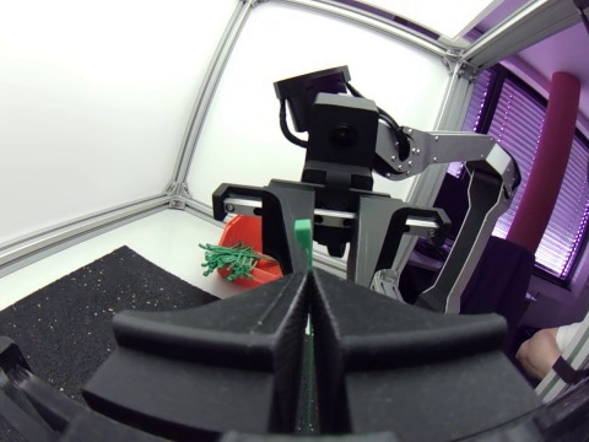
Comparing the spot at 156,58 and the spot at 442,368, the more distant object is the spot at 156,58.
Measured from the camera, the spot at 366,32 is 681 mm away.
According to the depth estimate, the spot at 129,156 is 601 mm from the camera.
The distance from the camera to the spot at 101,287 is 376 mm.
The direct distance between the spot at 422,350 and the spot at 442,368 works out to 7 mm.
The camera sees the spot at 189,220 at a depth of 814 mm.
